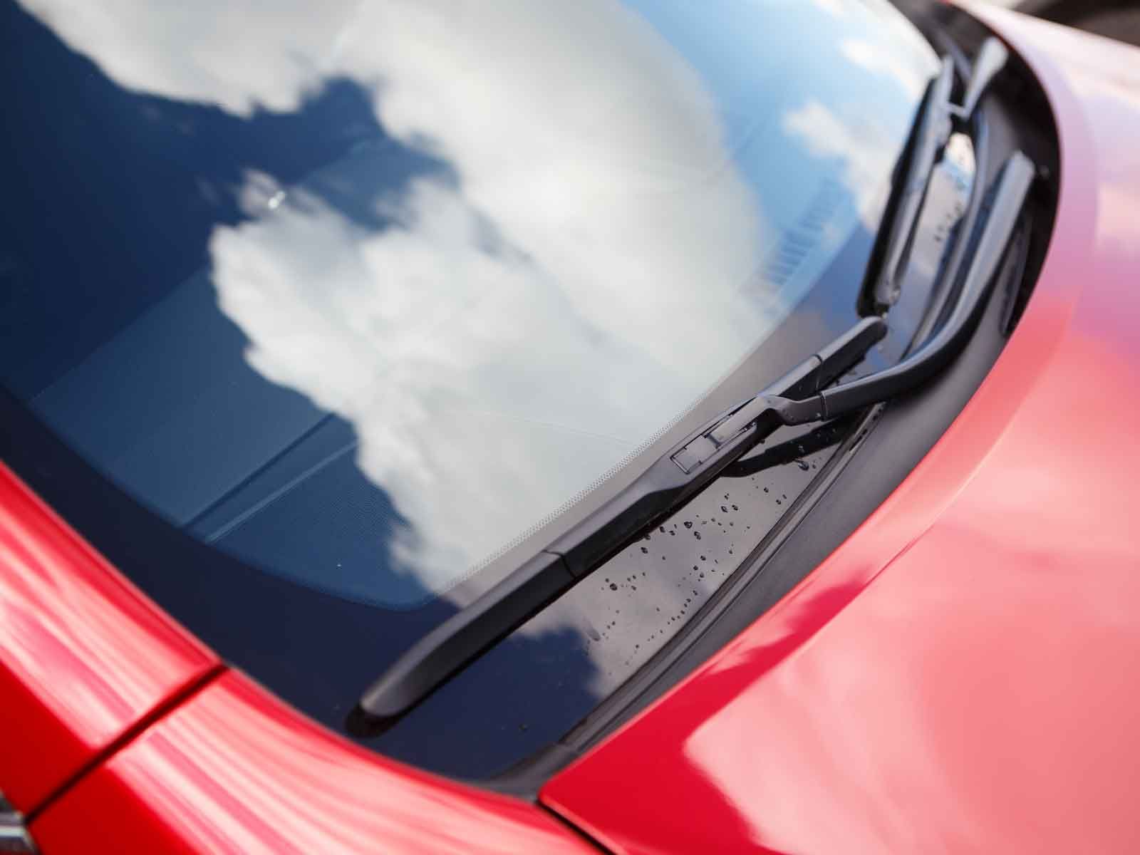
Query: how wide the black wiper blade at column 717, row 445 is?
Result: Approx. 3 cm.
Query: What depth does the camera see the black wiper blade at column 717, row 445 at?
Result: Approx. 132 cm.
